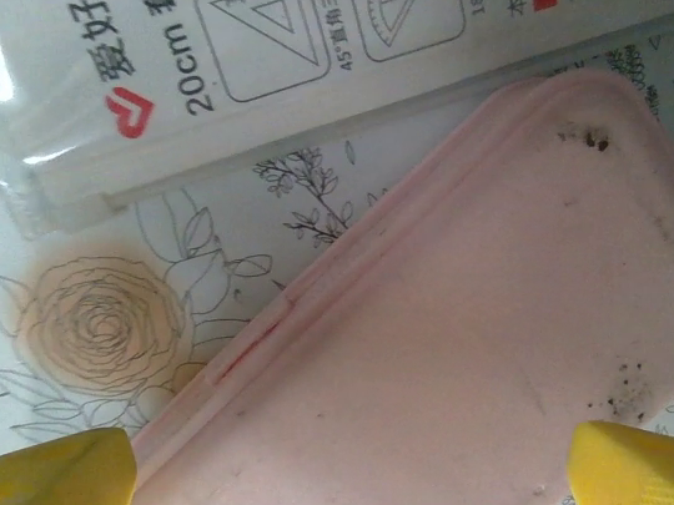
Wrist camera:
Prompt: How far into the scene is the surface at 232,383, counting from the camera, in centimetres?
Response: 11.5

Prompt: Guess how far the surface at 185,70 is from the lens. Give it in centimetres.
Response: 11.1

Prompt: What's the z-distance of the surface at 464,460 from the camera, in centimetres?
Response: 12.2

